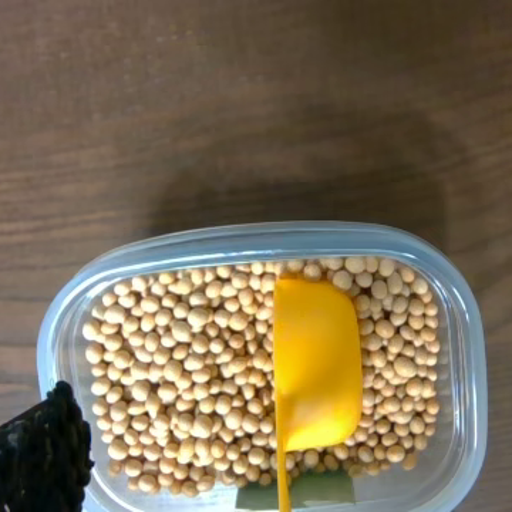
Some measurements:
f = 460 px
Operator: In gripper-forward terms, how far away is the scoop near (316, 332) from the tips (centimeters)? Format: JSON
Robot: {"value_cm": 6.8}
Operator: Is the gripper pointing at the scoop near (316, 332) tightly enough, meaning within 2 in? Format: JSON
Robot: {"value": true}
